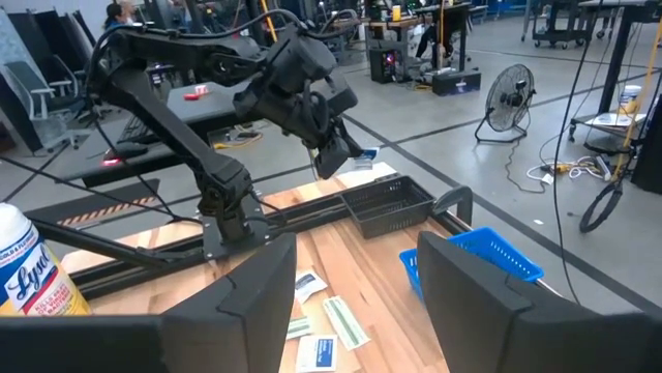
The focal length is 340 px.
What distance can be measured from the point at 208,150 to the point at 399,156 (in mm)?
2433

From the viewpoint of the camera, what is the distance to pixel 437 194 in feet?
7.40

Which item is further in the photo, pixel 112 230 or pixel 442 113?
pixel 442 113

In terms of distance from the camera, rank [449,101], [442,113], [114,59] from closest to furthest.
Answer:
1. [114,59]
2. [442,113]
3. [449,101]

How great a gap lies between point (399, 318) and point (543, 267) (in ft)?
4.78

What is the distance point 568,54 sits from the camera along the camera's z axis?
4.74m

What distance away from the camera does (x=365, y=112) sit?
404.3cm

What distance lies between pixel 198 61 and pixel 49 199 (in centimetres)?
345.8

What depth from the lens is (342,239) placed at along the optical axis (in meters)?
0.62

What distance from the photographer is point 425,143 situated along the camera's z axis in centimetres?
301.5

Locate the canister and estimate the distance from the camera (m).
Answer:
(29, 271), 0.434 m

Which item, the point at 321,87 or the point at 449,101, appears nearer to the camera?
the point at 321,87

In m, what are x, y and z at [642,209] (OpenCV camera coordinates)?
(1.731, 0.119, 1.824)

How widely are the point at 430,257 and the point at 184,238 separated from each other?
2.150ft

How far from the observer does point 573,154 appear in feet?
8.06

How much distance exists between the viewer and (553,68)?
4224 mm

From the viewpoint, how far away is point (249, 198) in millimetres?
711

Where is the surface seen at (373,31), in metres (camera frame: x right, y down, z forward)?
(0.706, -2.412, 5.153)
